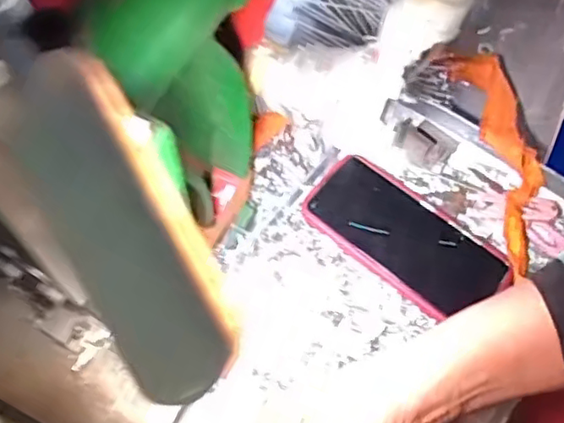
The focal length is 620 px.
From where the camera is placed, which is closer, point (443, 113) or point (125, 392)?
point (125, 392)

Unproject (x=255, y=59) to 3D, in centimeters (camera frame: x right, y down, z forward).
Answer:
(-1.8, -10.4, 42.1)

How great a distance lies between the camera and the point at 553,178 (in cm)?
49.9

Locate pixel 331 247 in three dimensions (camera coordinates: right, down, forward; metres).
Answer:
(0.038, 0.027, 0.479)

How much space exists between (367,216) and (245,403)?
0.168 meters

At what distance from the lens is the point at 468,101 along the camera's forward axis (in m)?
0.570

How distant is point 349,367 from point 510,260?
150 mm

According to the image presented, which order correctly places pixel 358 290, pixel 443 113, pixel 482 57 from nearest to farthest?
1. pixel 358 290
2. pixel 443 113
3. pixel 482 57

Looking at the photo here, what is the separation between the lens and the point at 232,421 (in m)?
0.434

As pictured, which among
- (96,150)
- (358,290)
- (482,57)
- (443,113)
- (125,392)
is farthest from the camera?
(482,57)

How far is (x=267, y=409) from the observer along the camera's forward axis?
17.22 inches

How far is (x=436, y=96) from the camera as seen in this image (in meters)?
0.532

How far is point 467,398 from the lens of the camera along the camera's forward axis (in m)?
0.341

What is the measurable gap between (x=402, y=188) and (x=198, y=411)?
23.7 cm

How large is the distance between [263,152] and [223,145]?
8.8 cm

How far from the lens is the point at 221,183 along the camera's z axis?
1.583 feet

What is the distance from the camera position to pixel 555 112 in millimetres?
574

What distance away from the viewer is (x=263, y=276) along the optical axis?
18.09 inches

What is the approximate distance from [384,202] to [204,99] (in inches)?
6.77

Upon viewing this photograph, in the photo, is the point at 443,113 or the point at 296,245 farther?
the point at 443,113

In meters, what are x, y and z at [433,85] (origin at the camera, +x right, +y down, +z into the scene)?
(0.130, -0.109, 0.532)

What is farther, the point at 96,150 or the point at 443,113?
the point at 443,113

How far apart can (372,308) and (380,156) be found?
0.133m
